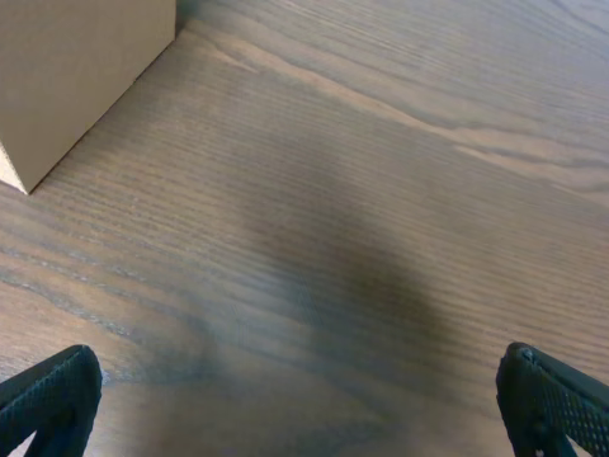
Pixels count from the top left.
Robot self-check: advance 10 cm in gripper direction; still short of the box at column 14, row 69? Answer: No
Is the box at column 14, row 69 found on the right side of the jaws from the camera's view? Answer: No
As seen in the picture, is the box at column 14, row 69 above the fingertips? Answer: Yes
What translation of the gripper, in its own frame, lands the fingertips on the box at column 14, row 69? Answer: Left 9.8 cm, up 6.2 cm and forward 8.0 cm
